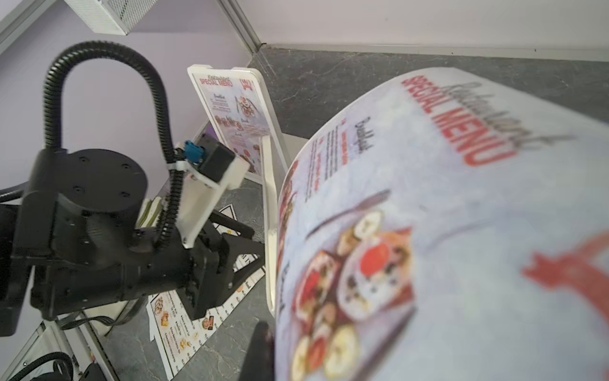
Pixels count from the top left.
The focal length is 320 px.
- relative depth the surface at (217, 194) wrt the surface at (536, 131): 21 cm
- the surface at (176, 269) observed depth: 27 cm
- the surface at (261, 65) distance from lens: 77 cm
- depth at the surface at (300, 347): 7 cm
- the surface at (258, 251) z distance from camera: 34 cm
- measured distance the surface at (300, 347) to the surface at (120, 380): 59 cm
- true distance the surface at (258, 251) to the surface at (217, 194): 9 cm
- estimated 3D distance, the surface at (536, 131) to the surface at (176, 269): 27 cm
